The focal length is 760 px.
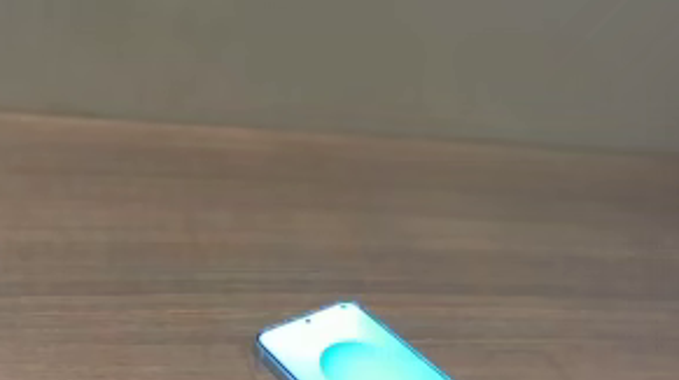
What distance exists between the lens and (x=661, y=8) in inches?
26.41

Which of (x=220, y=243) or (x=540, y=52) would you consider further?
(x=540, y=52)

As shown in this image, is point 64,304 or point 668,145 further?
point 668,145

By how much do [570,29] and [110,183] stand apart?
1.314 feet

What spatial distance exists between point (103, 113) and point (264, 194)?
0.163m

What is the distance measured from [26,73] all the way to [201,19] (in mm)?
142

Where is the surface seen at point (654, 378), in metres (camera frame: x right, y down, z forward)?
(0.169, 0.103, 0.430)

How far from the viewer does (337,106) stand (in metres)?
0.641

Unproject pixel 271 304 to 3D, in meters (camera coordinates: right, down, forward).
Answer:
(-0.039, 0.064, 0.422)

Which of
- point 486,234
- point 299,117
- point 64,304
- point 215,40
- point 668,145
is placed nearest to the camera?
point 64,304

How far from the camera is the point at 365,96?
2.111 ft

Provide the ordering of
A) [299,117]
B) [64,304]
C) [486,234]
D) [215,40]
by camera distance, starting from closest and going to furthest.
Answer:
[64,304] → [486,234] → [215,40] → [299,117]

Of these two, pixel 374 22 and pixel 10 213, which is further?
pixel 374 22

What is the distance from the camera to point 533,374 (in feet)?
1.352

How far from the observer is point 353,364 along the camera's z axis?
378 mm

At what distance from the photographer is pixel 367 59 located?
0.627 m

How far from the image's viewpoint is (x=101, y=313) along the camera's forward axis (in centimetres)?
38.4

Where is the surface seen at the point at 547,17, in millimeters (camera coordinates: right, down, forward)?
(168, -141, 649)

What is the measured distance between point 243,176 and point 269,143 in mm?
65

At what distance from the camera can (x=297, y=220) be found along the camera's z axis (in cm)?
51.1

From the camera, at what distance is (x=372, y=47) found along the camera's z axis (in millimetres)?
624

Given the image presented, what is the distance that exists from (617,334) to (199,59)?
1.164 ft

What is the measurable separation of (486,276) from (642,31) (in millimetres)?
311
